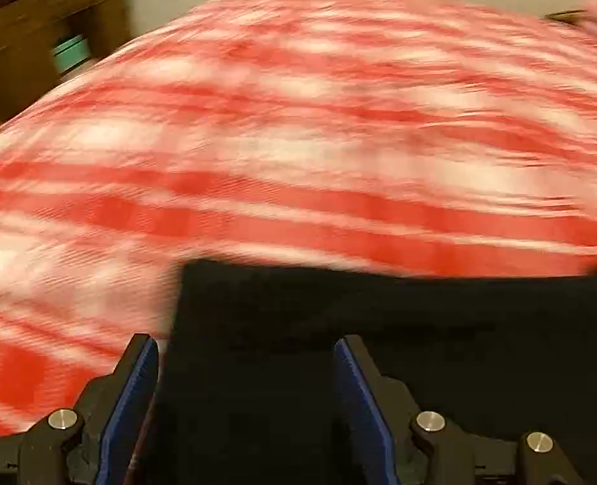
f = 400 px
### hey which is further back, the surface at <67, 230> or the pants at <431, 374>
the surface at <67, 230>

